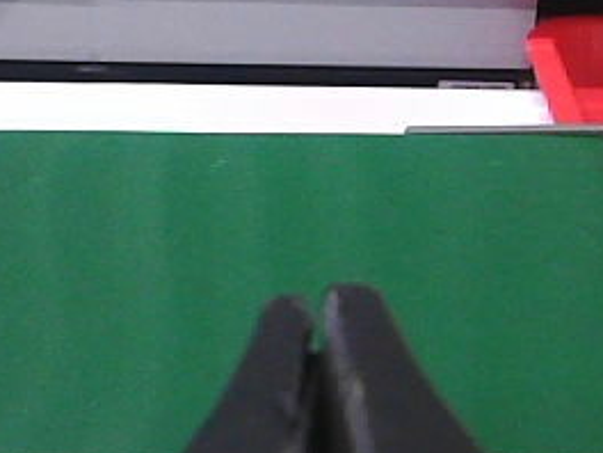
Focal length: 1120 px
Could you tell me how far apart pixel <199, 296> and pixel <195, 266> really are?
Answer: 1.3 cm
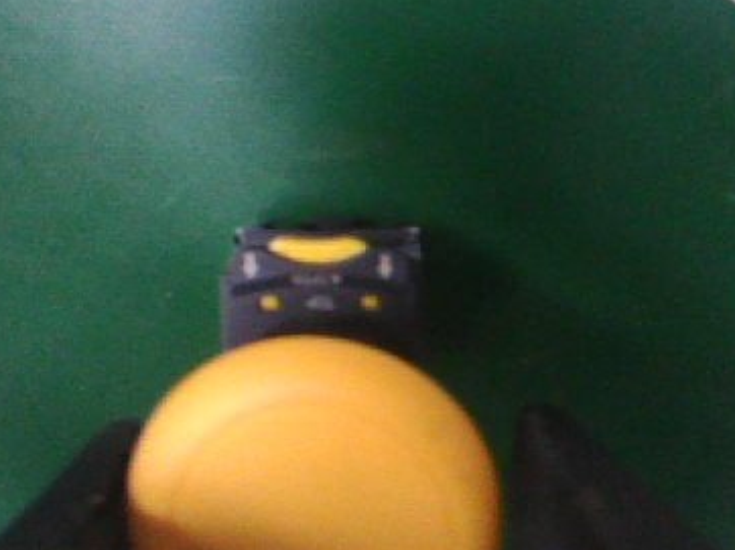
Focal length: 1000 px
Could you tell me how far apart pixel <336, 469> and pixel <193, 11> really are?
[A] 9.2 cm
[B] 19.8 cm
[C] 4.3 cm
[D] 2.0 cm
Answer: [A] 9.2 cm
